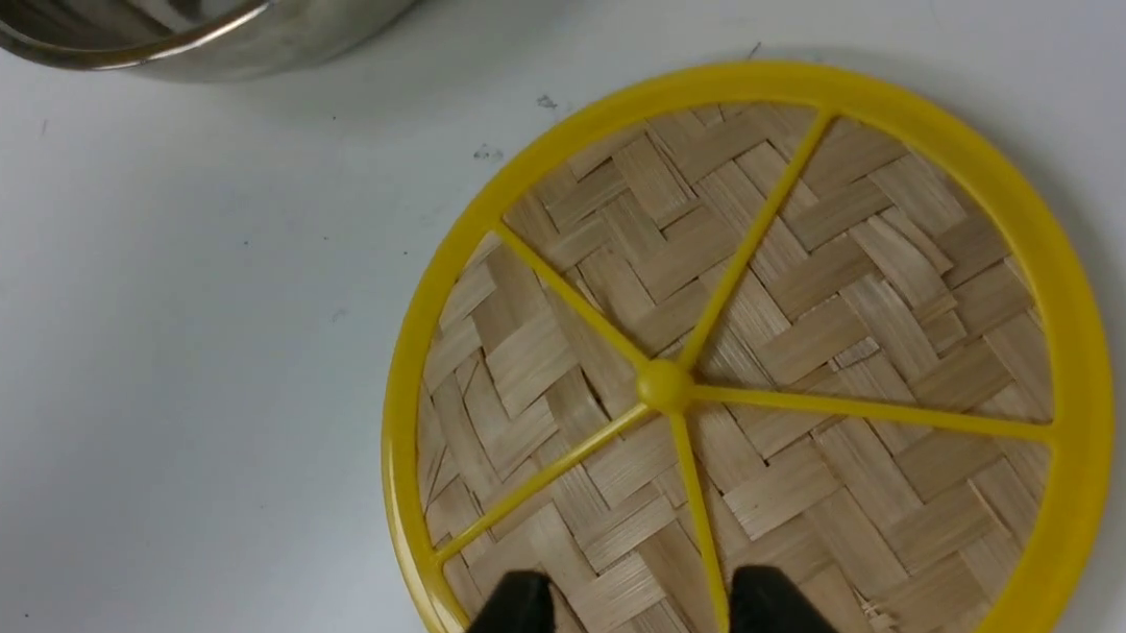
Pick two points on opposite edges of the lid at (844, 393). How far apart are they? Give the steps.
Physical span: about 22.5 cm
Endpoints: (386, 439), (1106, 368)
Apparent span = sqrt((1106 - 386)^2 + (439 - 368)^2) = 723 px
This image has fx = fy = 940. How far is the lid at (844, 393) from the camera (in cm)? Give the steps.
Depth = focal length * physical span / apparent span = 940 * 22.5 / 723 = 29.3 cm
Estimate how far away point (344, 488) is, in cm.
34.4
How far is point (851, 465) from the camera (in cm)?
26.2
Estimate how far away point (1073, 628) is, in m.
0.251
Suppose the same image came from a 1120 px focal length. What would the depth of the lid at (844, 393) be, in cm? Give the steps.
Depth = focal length * physical span / apparent span = 1120 * 22.5 / 723 = 34.9 cm
